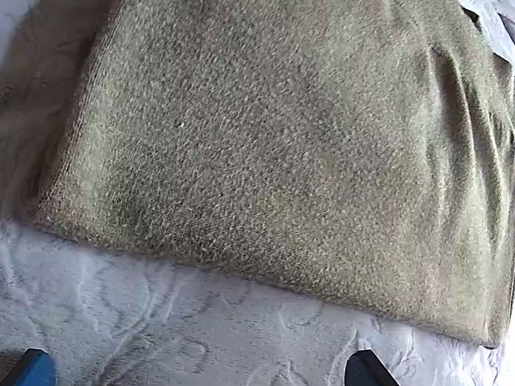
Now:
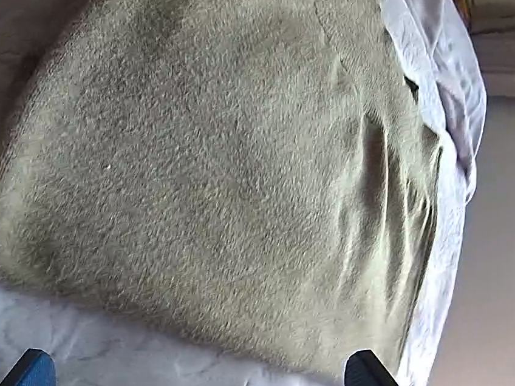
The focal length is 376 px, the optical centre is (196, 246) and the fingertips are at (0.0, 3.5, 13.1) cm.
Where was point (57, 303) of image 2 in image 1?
[152, 262]
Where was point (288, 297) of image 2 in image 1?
[387, 239]
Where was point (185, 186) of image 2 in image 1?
[262, 134]
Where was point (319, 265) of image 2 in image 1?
[414, 204]
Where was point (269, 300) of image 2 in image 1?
[368, 243]
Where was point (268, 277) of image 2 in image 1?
[363, 219]
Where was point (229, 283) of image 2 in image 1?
[324, 227]
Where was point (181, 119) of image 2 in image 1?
[244, 71]
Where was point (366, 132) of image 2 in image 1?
[436, 66]
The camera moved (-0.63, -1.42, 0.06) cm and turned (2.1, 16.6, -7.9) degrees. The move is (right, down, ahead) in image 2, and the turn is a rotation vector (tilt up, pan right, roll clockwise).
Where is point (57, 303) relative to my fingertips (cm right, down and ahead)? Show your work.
In image 1: (152, 262)
Lens distortion: too large to triangulate
Depth by eye ≈ 12.3 cm
Right of the camera ≈ -4.8 cm
Down from the camera ≈ 2.0 cm
Offset = (right, down, depth) − fingertips = (-4.8, 2.0, 12.3) − (0.0, 3.5, 13.1) = (-4.8, -1.5, -0.8) cm
Is that point where the fingertips would close? maybe
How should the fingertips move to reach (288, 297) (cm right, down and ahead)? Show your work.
In image 1: (387, 239)
Lens distortion: large, but it mostly cancels out here
With the camera's turn undone = (387, 239) rotated by (-2.1, -16.6, 7.9) degrees = (263, 270)
Parallax in y = 270 − 297 = -27 px
Pixels from centre = 270 − 246 = 24 px
Depth = (focal length × move down − pixels from centre × move ahead) ÷ parallax = (376 × (-1.42) − 24 × 0.06) ÷ (-27) = (-533.92 − 1.44) ÷ (-27) = -535.36 ÷ (-27) = 19.8 cm
Right of the camera ≈ 5.0 cm
Down from the camera ≈ 2.8 cm
Offset = (right, down, depth) − fingertips = (5.0, 2.8, 19.8) − (0.0, 3.5, 13.1) = (5.0, -0.7, 6.7) cm
Is that point where the fingertips would close? no
